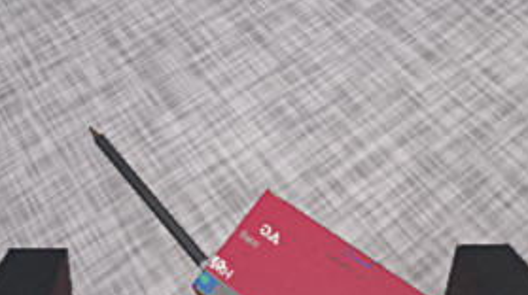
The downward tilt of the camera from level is 63 degrees.
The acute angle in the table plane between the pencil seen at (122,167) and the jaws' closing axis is 51 degrees.
